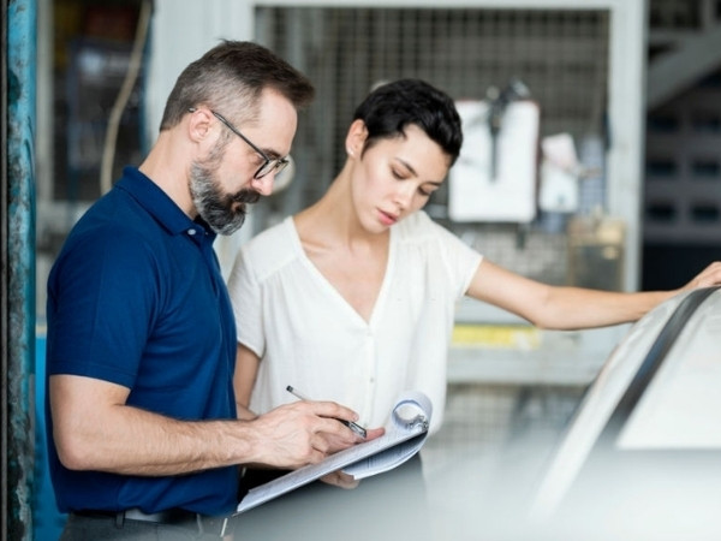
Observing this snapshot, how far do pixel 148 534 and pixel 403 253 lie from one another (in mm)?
1113

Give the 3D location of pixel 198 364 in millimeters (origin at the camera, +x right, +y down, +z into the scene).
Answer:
(-294, 172, 2313)

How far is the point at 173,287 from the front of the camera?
226cm

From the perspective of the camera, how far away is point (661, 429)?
5.81 feet

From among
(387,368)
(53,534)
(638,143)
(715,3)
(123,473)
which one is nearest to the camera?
(123,473)

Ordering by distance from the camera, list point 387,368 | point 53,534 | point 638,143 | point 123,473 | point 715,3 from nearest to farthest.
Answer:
point 123,473, point 387,368, point 53,534, point 638,143, point 715,3

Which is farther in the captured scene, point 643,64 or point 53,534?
point 643,64

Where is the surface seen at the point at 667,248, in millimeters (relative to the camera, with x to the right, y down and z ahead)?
(2029, -147, 8309)

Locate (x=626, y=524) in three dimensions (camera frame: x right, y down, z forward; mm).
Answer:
(364, 348, 1722)

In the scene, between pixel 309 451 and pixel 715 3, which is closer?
pixel 309 451

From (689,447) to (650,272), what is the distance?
6734 mm

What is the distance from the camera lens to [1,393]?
2342mm

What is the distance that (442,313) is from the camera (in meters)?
3.08

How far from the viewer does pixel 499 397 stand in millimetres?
4948

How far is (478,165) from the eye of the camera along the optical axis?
488cm

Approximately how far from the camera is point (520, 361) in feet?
16.0

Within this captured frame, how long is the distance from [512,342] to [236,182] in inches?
106

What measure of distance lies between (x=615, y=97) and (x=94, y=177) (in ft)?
7.18

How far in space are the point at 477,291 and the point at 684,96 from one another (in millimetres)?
5463

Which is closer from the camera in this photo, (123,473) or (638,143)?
(123,473)

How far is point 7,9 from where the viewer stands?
2344 millimetres

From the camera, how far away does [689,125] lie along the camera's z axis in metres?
8.19

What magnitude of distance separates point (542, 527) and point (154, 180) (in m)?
1.03
